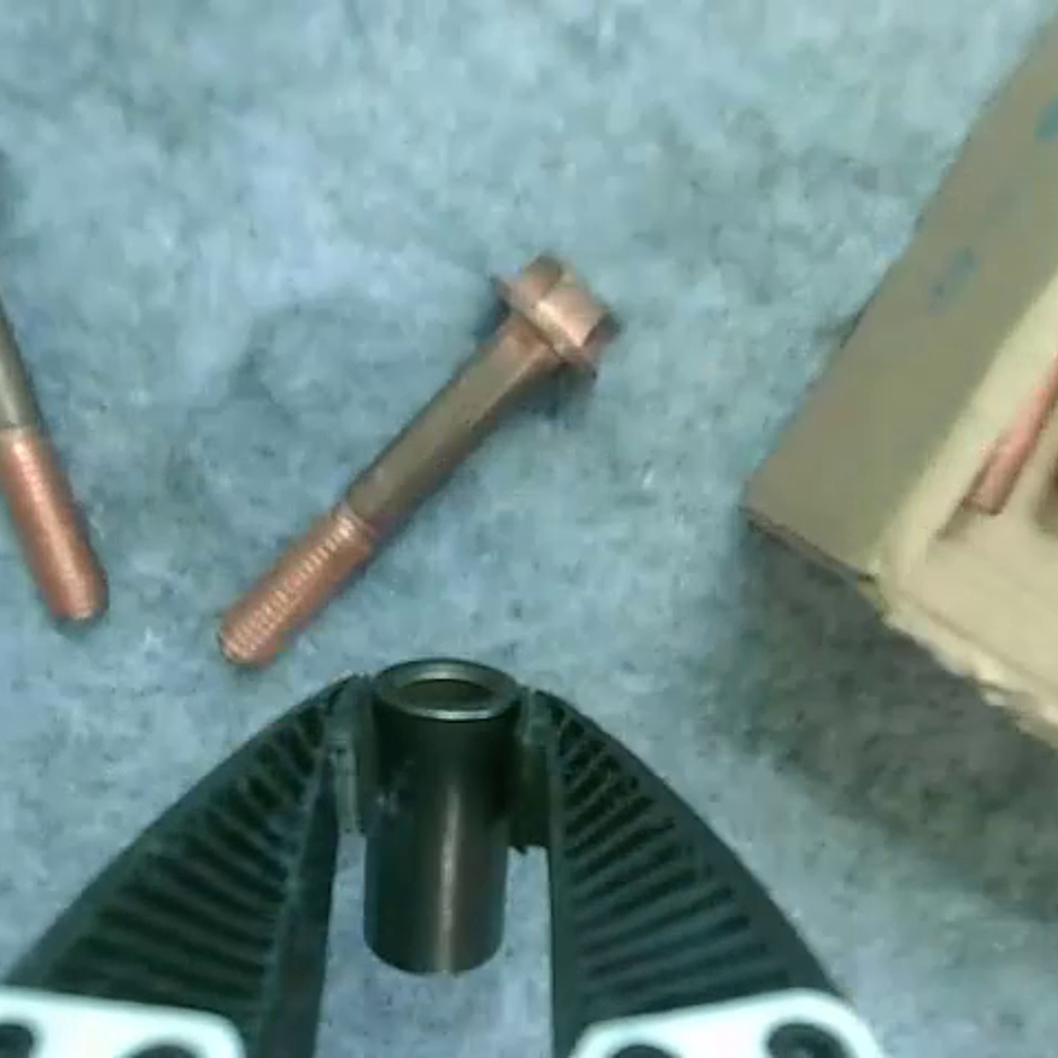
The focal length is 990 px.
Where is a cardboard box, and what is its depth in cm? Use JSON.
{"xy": [1045, 600], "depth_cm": 15.2}
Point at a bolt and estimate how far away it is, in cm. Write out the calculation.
Location: (554, 329)
Edges: (225, 614), (588, 291)
Span in the image = sqrt((588 - 225)^2 + (614 - 291)^2) = 486 px
Physical span: about 7.0 cm
Distance from the camera = focal length * physical span / span in the image = 990 * 7.0 / 486 = 14.3 cm
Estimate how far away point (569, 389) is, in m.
0.147
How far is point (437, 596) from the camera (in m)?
0.151
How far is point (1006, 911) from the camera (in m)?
0.161
